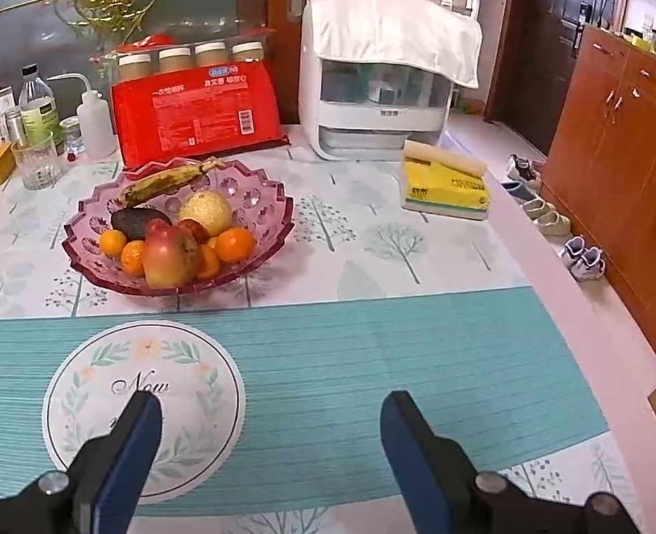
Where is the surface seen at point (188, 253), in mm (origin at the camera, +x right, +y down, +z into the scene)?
(-140, -14, 413)

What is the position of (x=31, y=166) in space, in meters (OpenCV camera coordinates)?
(-0.498, -0.181, 0.580)

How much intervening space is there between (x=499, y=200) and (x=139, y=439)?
72.0 cm

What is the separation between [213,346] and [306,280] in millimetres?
142

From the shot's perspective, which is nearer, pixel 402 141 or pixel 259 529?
pixel 259 529

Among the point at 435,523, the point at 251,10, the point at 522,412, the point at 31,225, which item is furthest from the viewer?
the point at 251,10

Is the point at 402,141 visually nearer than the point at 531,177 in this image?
Yes

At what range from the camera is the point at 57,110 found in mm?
681

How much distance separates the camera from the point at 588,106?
1766mm

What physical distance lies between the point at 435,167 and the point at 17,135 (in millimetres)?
785

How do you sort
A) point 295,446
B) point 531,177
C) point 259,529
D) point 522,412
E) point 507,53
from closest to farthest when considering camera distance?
point 259,529
point 295,446
point 522,412
point 531,177
point 507,53

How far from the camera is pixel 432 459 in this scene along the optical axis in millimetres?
94

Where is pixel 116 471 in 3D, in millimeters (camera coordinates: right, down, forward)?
(-49, 48, 82)

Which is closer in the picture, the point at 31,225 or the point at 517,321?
the point at 517,321

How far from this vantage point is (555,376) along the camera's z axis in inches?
16.99

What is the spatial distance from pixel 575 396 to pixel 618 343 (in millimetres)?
1437

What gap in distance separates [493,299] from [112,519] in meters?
0.511

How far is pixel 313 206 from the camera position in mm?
622

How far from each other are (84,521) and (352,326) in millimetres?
401

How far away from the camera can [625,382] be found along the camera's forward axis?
430 mm

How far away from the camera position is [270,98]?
0.701 meters

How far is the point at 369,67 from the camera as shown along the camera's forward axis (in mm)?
630

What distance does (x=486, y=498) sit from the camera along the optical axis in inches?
3.11
